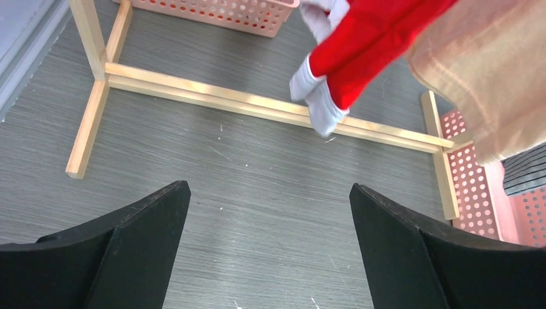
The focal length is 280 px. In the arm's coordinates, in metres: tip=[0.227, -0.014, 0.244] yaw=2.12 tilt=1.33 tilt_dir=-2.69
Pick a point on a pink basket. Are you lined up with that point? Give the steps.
Pink basket: at (253, 16)
Where the gripper would land if it went straight down: (202, 245)
Gap right in the picture ≈ 0.036 m
Gap up in the picture ≈ 0.361 m
Picture right, in the arm's axes = (cos(yaw), sin(yaw)) = (cos(2.12), sin(2.12)) = (-0.522, 0.853)
Picture up, in the arm's axes = (-sin(yaw), cos(yaw)) = (-0.853, -0.522)
Move = gap right * picture right + gap up * picture up = 0.036 * (-0.522, 0.853) + 0.361 * (-0.853, -0.522) = (-0.327, -0.158) m
Goal = tip + move = (0.227, -0.014) + (-0.327, -0.158) = (-0.100, -0.172) m
Distance to move = sqrt((-0.327)^2 + (-0.158)^2) = 0.363 m
Lined up (within 0.02 m)? 0.363 >= 0.02, so no
